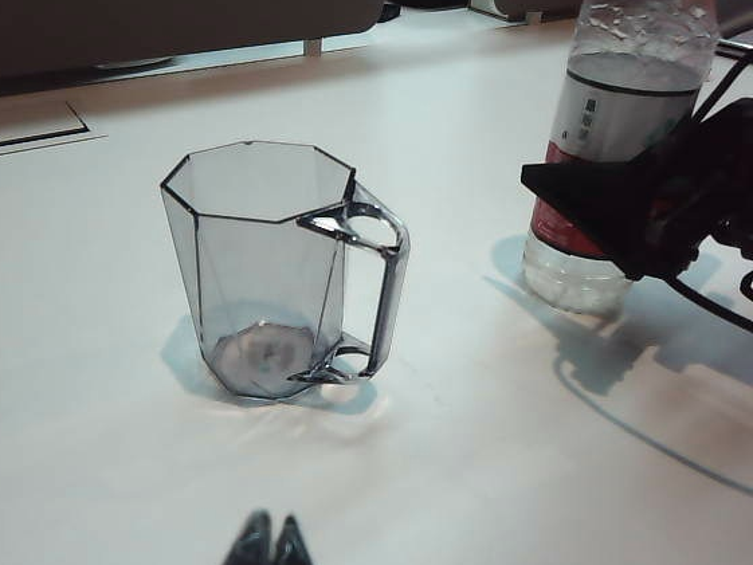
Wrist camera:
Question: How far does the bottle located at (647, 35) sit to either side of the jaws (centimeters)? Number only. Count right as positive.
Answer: 14.4

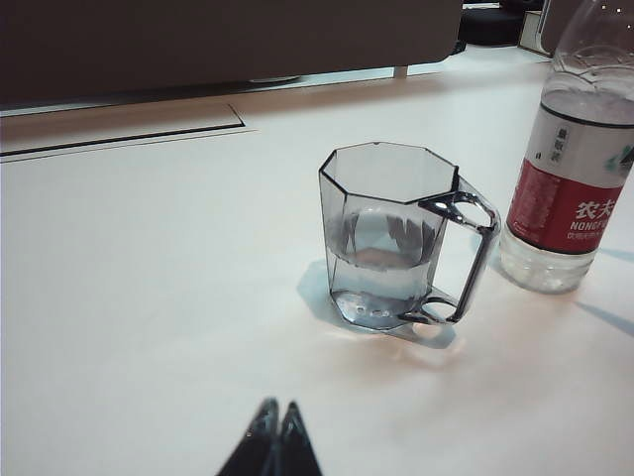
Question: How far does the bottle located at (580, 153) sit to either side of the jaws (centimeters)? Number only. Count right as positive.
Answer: 16.1

